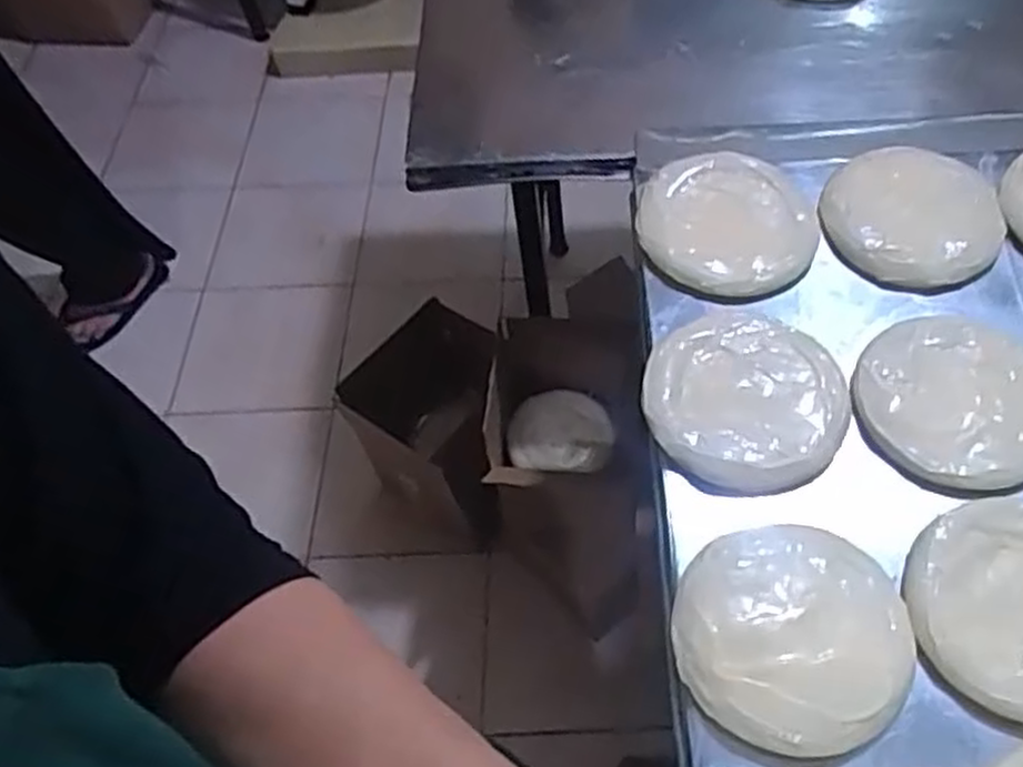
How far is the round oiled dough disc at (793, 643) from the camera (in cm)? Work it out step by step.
Endpoints: (670, 638), (915, 638)
Actual size ~ 15.0 cm
Size in the image = 915 - 670 = 245 px
Focal length ~ 850 px
Distance from the camera = focal length * actual size / size in the image = 850 * 15.0 / 245 = 52.0 cm
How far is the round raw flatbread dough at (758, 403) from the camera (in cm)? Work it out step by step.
Endpoints: (642, 403), (851, 404)
Actual size ~ 15.3 cm
Size in the image = sqrt((851 - 642)**2 + (404 - 403)**2) = 209 px
Distance from the camera = focal length * actual size / size in the image = 850 * 15.3 / 209 = 62.2 cm
